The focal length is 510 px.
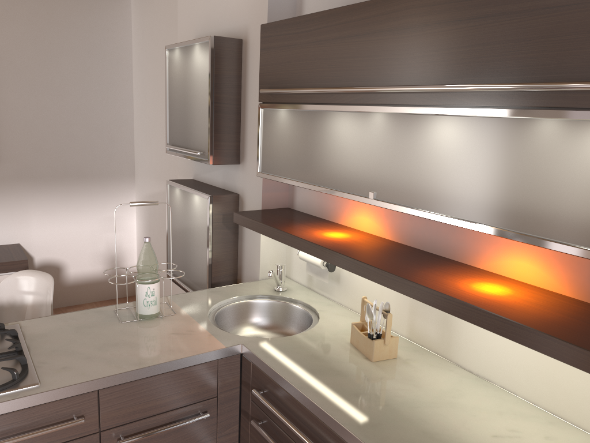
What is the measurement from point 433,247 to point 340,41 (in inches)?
29.8

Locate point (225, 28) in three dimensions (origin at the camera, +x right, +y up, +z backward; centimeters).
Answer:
(-35, 97, -258)

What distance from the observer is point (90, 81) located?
4.15 meters

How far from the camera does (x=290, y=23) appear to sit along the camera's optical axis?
6.01ft

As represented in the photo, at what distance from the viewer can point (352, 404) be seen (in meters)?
1.47

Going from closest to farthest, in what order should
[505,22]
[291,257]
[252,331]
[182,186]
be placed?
[505,22] → [252,331] → [291,257] → [182,186]

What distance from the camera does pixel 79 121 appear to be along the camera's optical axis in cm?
417

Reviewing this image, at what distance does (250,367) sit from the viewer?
177 centimetres

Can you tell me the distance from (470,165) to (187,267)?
193 cm

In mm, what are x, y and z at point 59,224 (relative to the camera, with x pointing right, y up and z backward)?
(-1954, -21, -4231)

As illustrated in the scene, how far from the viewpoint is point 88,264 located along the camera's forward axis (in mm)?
4430

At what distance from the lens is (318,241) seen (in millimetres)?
1875

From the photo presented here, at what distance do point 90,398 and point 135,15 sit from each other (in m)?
3.49

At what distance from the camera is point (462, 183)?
128cm

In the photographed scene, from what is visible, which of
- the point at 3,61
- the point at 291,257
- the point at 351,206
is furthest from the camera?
the point at 3,61

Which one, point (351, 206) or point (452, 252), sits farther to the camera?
point (351, 206)

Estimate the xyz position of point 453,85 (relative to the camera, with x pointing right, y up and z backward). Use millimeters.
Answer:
(383, 329, -1237)

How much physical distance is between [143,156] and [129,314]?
2497 mm

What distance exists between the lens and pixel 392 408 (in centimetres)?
145

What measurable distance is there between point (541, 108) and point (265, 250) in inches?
62.4

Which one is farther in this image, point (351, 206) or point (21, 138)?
point (21, 138)

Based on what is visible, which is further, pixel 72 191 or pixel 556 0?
pixel 72 191

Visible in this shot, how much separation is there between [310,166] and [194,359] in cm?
77
